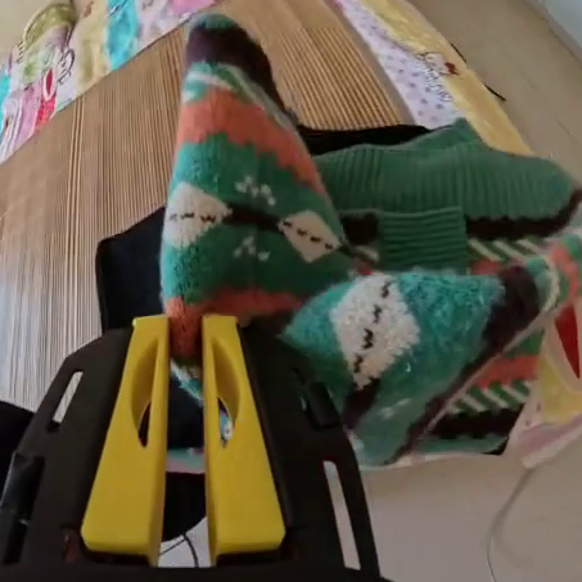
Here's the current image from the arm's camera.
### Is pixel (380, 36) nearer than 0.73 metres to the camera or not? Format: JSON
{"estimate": true}

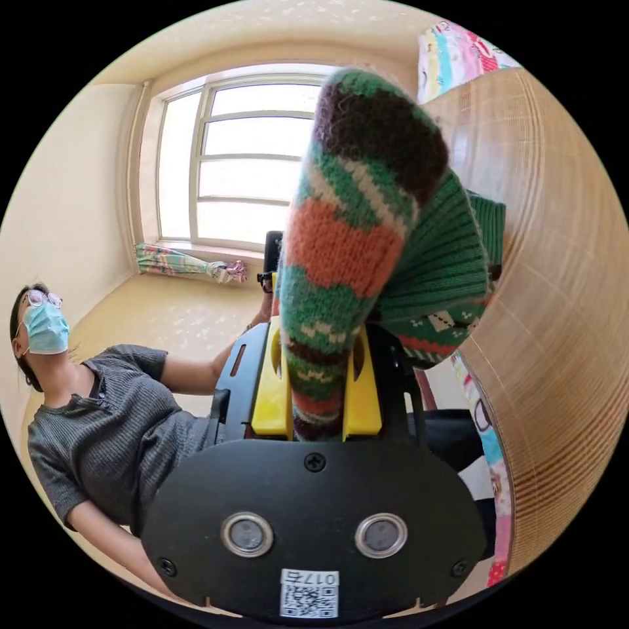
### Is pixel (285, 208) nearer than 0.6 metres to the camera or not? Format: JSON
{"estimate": false}

